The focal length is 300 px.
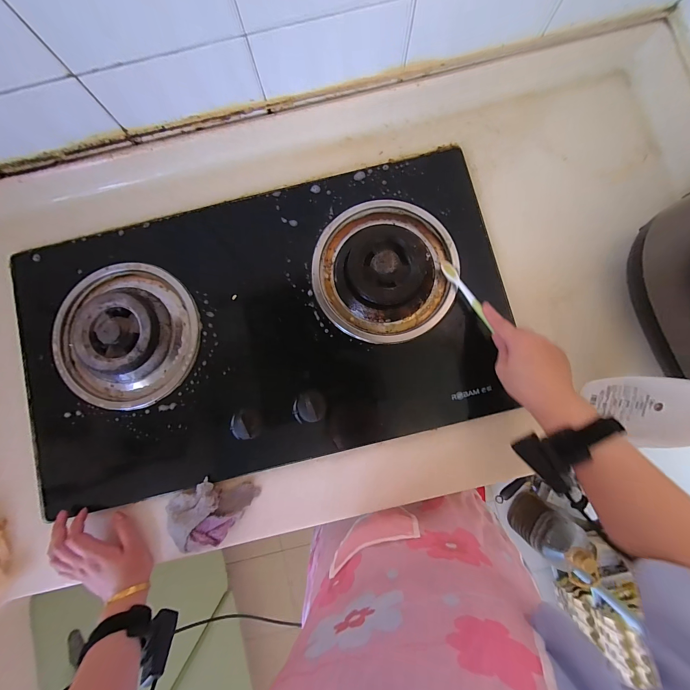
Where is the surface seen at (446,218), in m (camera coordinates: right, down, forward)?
(0.158, -0.198, 0.471)

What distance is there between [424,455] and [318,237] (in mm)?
368

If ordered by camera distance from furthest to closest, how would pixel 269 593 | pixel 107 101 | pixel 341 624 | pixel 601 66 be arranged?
1. pixel 269 593
2. pixel 601 66
3. pixel 107 101
4. pixel 341 624

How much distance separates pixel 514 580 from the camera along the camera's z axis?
339 millimetres

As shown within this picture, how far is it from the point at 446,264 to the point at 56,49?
1.707 feet

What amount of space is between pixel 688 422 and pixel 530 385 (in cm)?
14.9

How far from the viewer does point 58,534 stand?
1.309 ft

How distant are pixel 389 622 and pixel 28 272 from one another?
2.310 ft

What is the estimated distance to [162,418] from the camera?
44.8cm

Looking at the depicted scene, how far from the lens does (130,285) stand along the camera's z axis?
1.567 ft

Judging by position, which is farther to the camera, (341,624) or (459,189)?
(459,189)

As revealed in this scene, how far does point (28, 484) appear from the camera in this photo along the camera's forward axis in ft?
1.51

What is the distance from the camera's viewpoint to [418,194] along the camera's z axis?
478 millimetres

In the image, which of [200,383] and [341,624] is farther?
[200,383]

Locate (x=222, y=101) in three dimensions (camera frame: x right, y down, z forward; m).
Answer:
(-0.173, -0.343, 0.426)

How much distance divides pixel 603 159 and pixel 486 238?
0.801ft

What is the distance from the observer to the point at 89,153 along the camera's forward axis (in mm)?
456

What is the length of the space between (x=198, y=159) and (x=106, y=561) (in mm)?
595

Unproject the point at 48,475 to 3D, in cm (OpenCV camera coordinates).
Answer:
(-45.7, 20.0, 46.1)

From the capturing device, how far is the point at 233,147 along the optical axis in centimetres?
47.2

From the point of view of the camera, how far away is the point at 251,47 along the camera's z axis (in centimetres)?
36.5

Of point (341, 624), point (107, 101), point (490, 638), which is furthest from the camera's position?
point (107, 101)

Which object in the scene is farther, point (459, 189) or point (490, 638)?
point (459, 189)
